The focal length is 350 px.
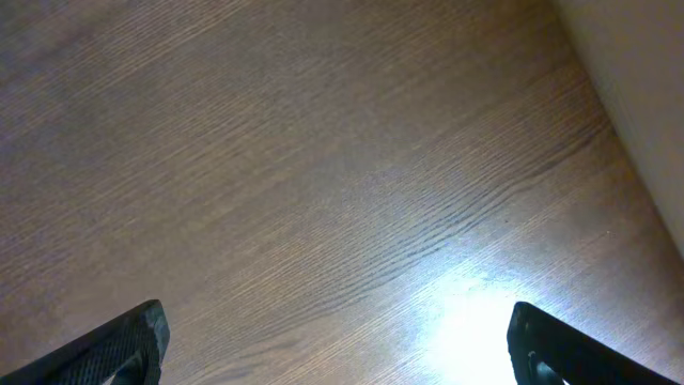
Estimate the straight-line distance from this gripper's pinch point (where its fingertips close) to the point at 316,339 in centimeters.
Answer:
24.4

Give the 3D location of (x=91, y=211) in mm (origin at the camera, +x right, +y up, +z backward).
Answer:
(-209, -17, -290)

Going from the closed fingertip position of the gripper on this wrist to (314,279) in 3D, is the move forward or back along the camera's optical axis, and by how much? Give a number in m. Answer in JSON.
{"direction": "forward", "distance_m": 0.219}

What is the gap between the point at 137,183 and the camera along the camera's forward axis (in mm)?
293

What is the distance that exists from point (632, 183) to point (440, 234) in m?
0.206

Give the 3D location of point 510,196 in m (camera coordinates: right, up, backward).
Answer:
(0.164, -0.005, -0.331)

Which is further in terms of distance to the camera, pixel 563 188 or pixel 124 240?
pixel 563 188

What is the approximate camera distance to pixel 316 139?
30.8cm

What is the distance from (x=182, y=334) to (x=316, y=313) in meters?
0.119

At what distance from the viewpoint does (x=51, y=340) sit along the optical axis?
292mm

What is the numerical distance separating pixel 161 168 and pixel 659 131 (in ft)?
1.418

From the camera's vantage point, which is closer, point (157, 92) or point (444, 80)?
point (157, 92)

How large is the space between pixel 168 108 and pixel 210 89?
0.127ft

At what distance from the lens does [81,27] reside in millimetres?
282

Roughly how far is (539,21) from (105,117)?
1.311ft

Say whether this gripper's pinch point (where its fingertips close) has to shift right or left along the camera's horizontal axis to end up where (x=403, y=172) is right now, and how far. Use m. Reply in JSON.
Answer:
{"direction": "right", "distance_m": 0.059}

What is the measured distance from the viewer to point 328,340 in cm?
31.8

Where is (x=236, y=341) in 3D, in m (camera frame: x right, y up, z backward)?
(-0.091, -0.134, -0.309)

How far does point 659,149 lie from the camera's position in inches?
12.16

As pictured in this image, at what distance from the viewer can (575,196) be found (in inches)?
13.32

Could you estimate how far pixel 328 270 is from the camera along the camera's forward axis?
0.314 meters

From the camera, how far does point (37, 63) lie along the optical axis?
0.920ft

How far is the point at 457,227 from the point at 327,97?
170 millimetres

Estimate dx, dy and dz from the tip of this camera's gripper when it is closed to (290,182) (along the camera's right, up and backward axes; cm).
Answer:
(-4.3, 4.3, -21.2)

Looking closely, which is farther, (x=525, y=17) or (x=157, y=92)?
(x=525, y=17)
